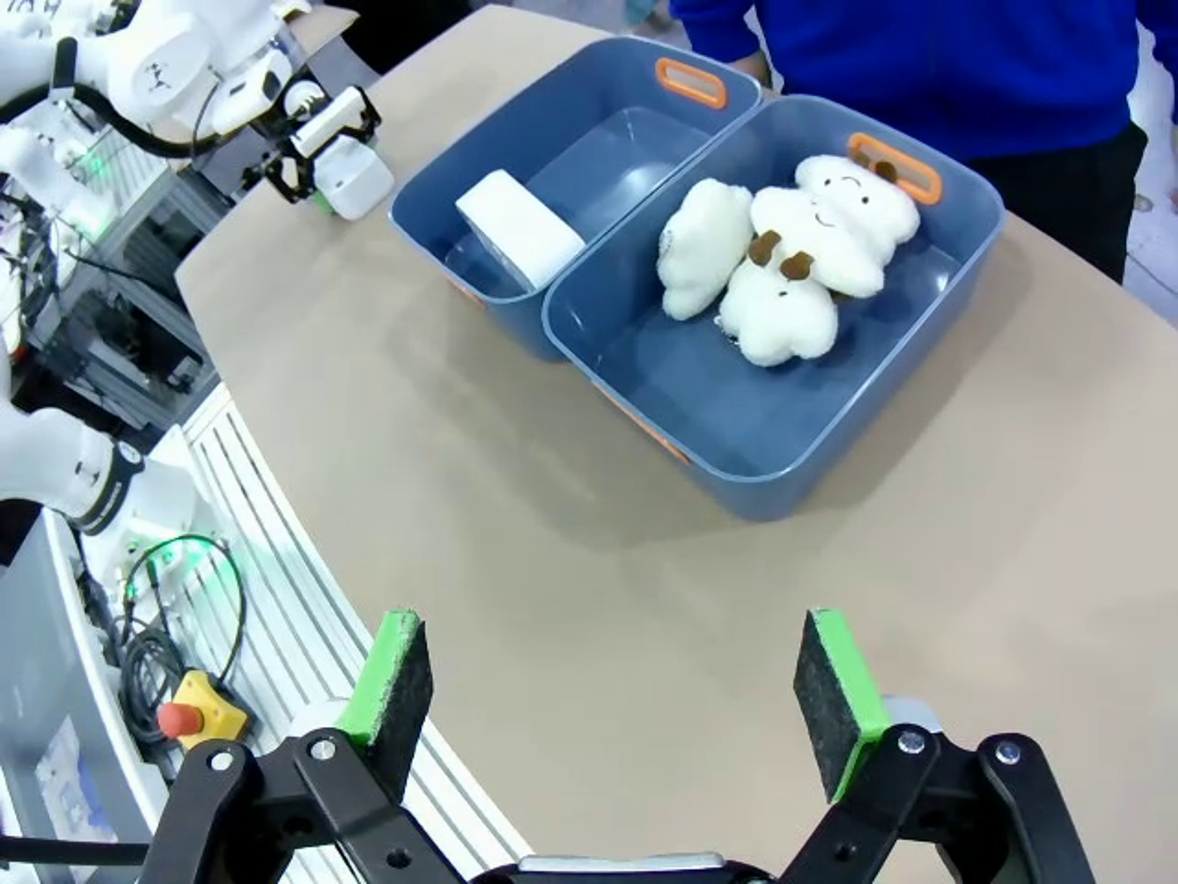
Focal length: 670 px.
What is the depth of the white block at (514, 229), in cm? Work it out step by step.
Physical size ≈ 5.4 cm
Edges: (491, 253), (542, 202)
Size in the image = √((542 − 491)² + (253 − 202)²) = 72 px
Depth = focal length × physical size / size in the image = 670 × 5.4 / 72 = 50.3 cm
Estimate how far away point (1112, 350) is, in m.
0.384
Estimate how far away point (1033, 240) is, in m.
0.436
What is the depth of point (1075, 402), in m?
0.381
